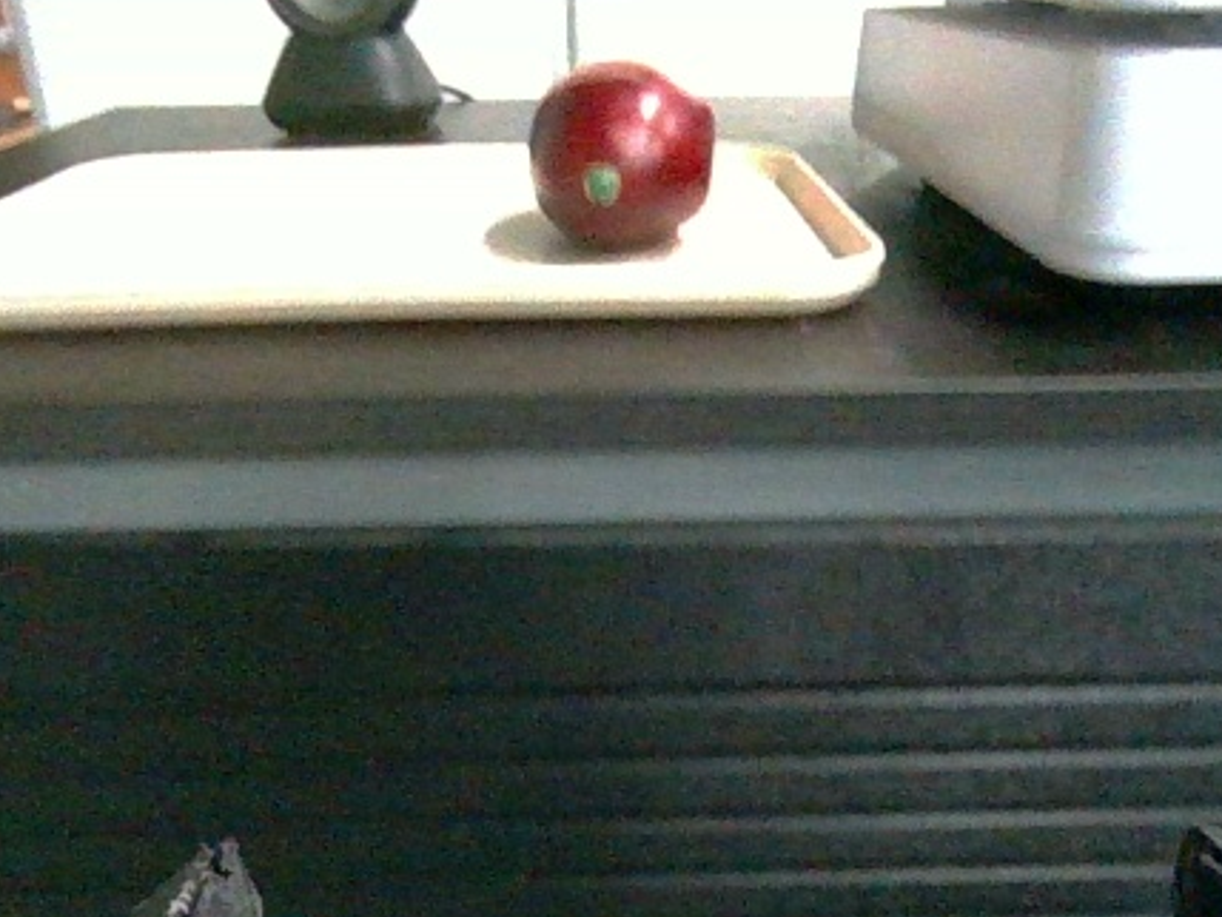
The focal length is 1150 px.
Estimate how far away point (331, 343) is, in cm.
31.5
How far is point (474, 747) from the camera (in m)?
0.33
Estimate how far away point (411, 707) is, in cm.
32.0
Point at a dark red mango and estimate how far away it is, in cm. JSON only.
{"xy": [619, 158], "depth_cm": 35.4}
